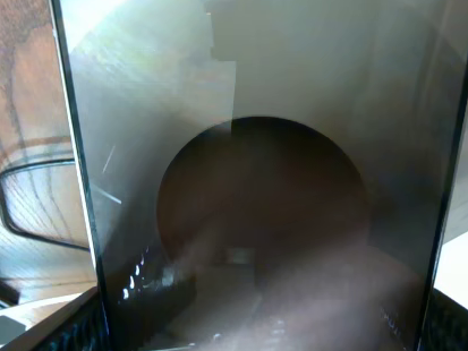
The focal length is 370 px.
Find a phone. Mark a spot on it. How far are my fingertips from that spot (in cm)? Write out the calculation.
Where the fingertips would meet: at (269, 308), depth ≈ 9.5 cm
Phone: at (267, 87), depth ≈ 7.2 cm
Ahead = object depth - fingertip depth = 7.2 - 9.5 = -2.3 cm
Right of the fingertips ≈ 0.0 cm
Down from the fingertips ≈ -5.1 cm
Straight-line distance = √(ahead² + right² + down²) = √((-2.3)² + 0.0² + (-5.1)²) = 5.6 cm
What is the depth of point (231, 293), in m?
0.084
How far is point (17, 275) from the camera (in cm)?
51.1
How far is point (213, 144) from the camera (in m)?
0.075
